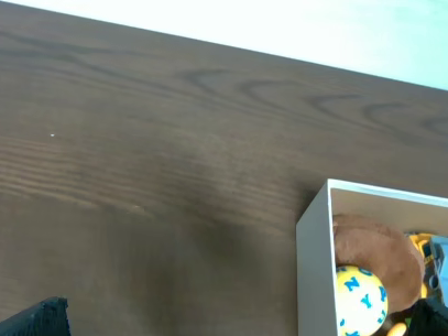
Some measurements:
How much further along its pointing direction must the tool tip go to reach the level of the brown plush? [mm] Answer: 215 millimetres
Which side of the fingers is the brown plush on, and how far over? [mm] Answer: Right 136 millimetres
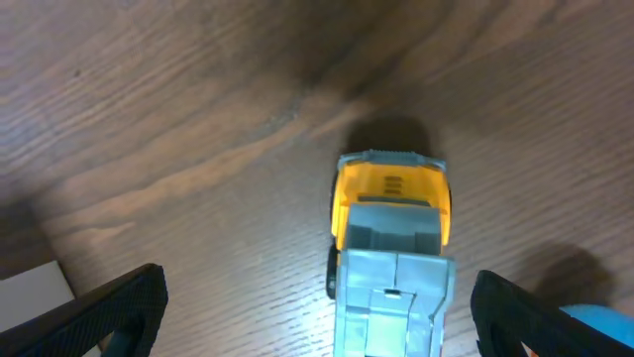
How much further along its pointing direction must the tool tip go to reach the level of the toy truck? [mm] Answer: 27 millimetres
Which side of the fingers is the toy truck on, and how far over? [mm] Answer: Right 30 millimetres
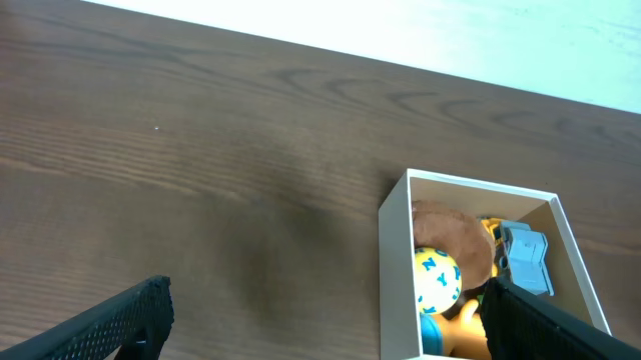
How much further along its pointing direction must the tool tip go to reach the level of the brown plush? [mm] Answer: 216 millimetres
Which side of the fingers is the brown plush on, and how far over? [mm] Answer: Right 133 millimetres
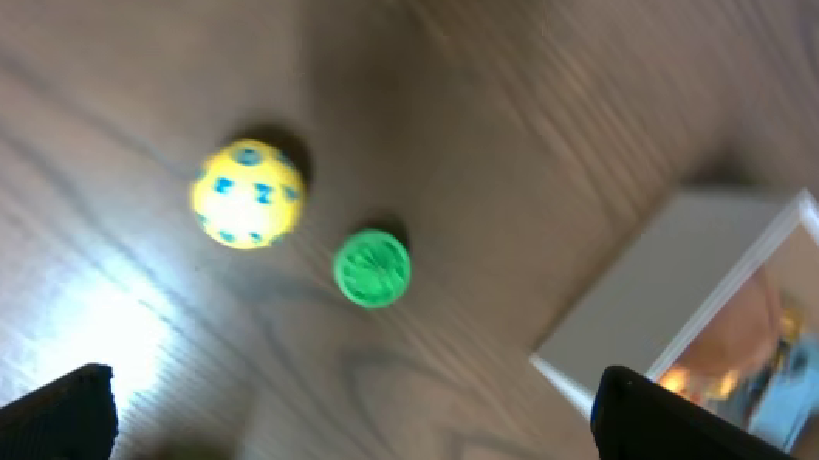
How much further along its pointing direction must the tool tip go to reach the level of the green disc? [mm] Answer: 221 millimetres
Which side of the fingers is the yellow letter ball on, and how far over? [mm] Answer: Left 55 millimetres
